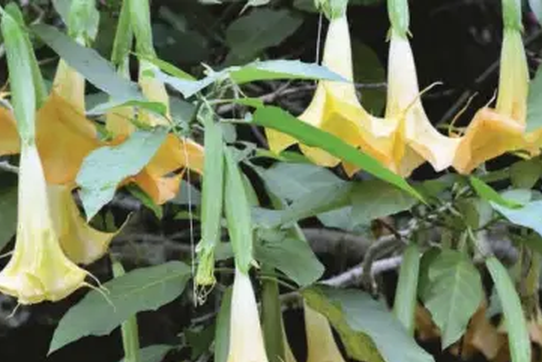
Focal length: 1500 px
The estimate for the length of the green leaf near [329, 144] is 0.15 metres.
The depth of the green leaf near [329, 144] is 1.22 metres.
